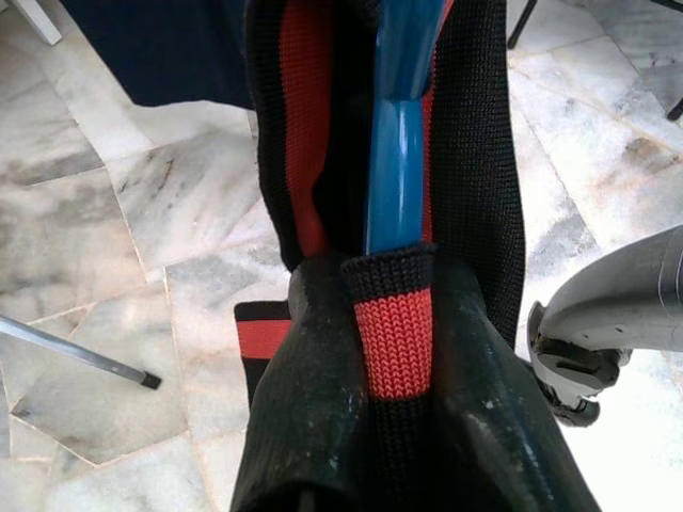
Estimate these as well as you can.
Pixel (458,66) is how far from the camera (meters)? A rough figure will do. 0.08m
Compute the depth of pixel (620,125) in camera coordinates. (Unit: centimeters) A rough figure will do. 103cm
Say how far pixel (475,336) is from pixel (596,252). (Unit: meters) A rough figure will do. 0.98m
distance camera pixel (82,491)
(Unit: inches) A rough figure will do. 30in
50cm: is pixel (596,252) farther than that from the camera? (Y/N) Y
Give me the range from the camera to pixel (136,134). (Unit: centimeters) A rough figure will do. 105cm
